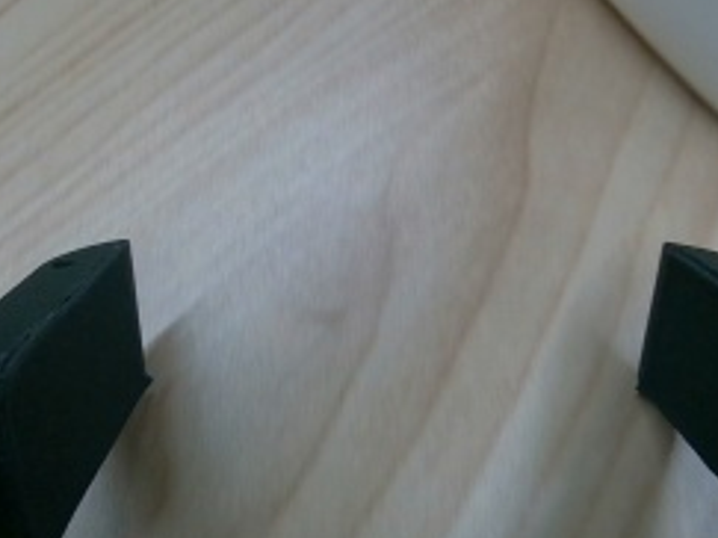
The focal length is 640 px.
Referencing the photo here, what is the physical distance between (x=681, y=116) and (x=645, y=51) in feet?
0.057

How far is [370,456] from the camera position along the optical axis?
9.5 cm

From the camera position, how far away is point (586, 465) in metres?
0.096

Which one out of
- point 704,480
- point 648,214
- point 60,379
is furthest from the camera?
point 648,214

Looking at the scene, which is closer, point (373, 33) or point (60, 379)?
point (60, 379)

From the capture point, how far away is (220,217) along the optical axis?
11.3cm

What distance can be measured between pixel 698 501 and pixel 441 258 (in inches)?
2.08

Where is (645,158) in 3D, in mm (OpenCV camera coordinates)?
(53, -21, 121)

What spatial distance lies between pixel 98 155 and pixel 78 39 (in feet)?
0.101

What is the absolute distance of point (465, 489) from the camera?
3.69 inches

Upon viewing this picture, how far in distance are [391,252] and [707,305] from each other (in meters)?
0.049

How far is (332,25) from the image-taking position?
13.4cm

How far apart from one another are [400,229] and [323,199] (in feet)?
0.048

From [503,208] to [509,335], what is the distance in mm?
24

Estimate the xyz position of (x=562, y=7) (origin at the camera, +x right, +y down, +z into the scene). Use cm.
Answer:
(4.4, -5.6, 13.8)

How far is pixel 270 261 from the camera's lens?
109 mm

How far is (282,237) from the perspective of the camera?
11.1cm

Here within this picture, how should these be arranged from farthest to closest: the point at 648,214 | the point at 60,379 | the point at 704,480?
the point at 648,214 → the point at 704,480 → the point at 60,379

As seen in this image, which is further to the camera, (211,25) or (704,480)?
(211,25)

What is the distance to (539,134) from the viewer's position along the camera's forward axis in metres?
0.123

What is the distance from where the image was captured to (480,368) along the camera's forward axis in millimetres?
102

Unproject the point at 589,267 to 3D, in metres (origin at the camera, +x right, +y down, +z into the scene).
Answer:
(0.039, 0.000, 0.110)

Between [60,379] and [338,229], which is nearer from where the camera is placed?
[60,379]
